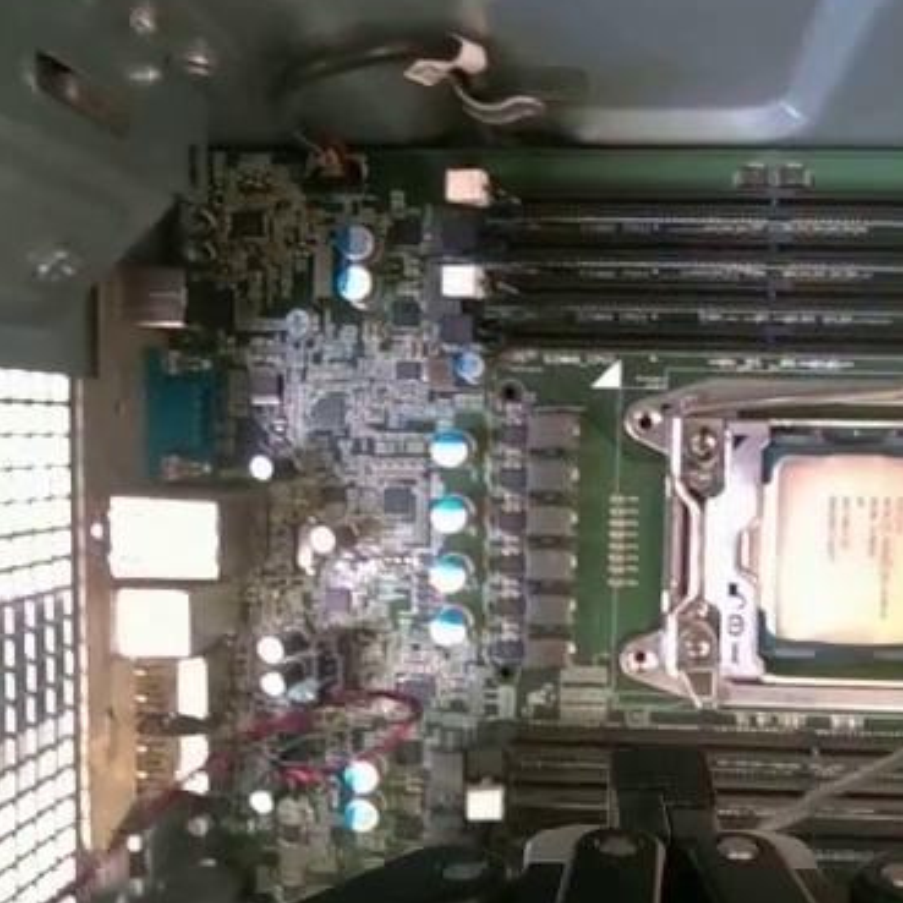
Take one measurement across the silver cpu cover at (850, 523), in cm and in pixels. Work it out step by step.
Physical size ≈ 7.5 cm
Endpoints: (845, 709), (855, 382)
Size in pixels = √((855 - 845)² + (709 - 382)²) = 327 px
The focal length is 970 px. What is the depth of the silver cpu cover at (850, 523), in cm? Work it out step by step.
Distance from the camera = focal length · physical size / size in pixels = 970 · 7.5 / 327 = 22.2 cm
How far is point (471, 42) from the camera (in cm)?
17.3
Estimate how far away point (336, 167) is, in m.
0.212
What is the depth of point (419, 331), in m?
0.224
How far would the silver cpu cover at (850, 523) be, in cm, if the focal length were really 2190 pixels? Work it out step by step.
Distance from the camera = focal length · physical size / size in pixels = 2190 · 7.5 / 327 = 50.2 cm
